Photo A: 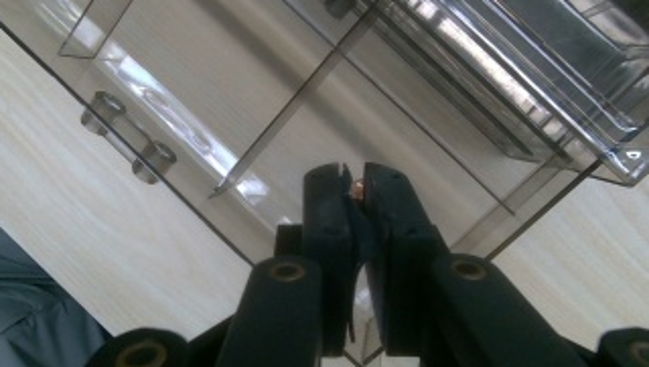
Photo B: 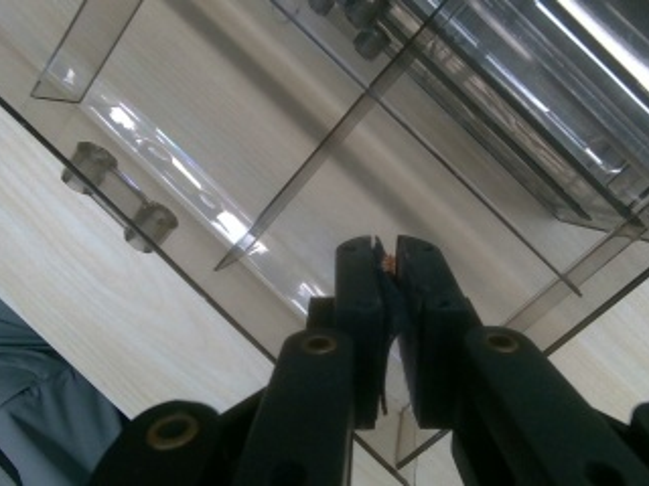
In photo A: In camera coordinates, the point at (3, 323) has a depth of 28.7 cm.
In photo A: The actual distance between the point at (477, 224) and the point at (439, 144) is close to 7.2 cm.
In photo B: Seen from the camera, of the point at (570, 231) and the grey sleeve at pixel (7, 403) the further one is the grey sleeve at pixel (7, 403).
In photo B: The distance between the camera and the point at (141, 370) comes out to 23.1 cm.
